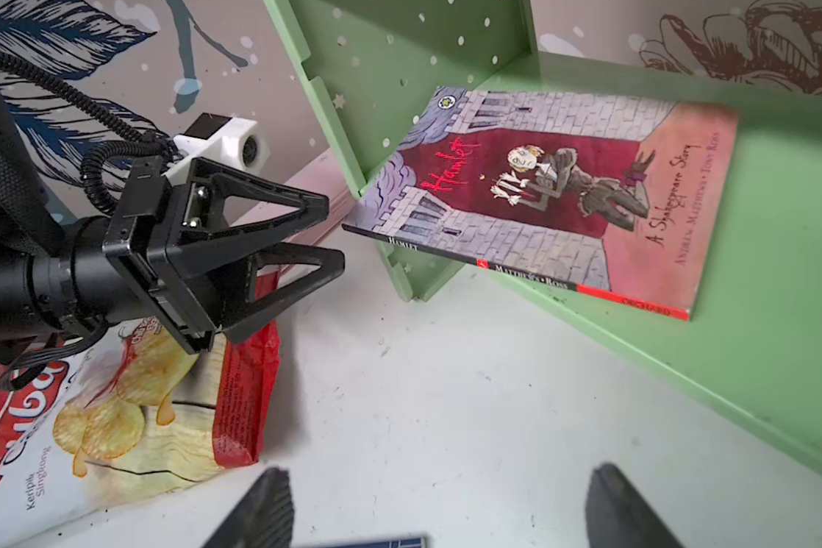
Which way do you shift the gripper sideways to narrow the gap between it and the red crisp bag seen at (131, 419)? Left.
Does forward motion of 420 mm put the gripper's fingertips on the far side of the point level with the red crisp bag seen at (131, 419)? Yes.
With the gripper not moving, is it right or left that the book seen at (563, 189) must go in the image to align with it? Left.
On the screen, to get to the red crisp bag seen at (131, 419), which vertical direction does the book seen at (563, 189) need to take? Down.
